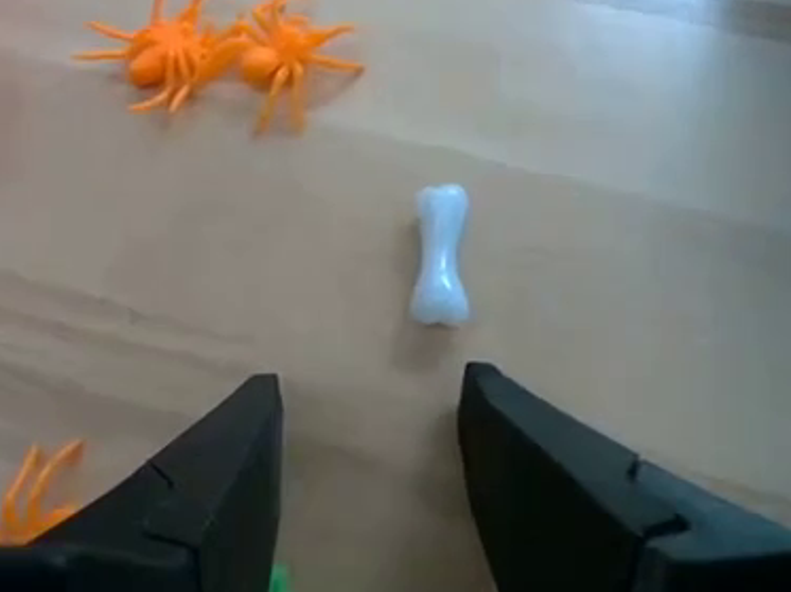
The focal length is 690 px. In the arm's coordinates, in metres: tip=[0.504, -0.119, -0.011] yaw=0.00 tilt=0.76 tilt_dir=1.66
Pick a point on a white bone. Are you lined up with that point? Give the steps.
White bone: pixel (442, 200)
Going straight down, the gripper lands at: (382, 401)
Gap right in the picture ≈ 0.011 m
Gap up in the picture ≈ 0.032 m
Picture right, in the arm's axes = (cos(yaw), sin(yaw)) = (cos(0.00), sin(0.00)) = (1.000, 0.000)
Picture up, in the arm's axes = (-sin(yaw), cos(yaw)) = (0.000, 1.000)
Move = gap right × picture right + gap up × picture up = 0.011 × (1.000, 0.000) + 0.032 × (0.000, 1.000) = (0.011, 0.032) m
Goal = tip + move = (0.504, -0.119) + (0.011, 0.032) = (0.515, -0.087) m
Length of the move = √(0.011² + 0.032²) = 0.034 m
Lined up (within 0.02 m)? 0.034 ≥ 0.02, so no
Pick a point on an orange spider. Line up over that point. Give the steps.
Orange spider: pixel (287, 41)
Going straight down, the gripper lands at: (382, 401)
Gap right in the picture ≈ -0.015 m
Gap up in the picture ≈ 0.067 m
Picture right, in the arm's axes = (cos(yaw), sin(yaw)) = (cos(0.00), sin(0.00)) = (1.000, 0.000)
Picture up, in the arm's axes = (-sin(yaw), cos(yaw)) = (0.000, 1.000)
Move = gap right × picture right + gap up × picture up = -0.015 × (1.000, 0.000) + 0.067 × (0.000, 1.000) = (-0.015, 0.067) m
Goal = tip + move = (0.504, -0.119) + (-0.015, 0.067) = (0.489, -0.052) m
Length of the move = √((-0.015)² + 0.067²) = 0.069 m
Lined up to begin with (within 0.02 m)? 0.069 ≥ 0.02, so no
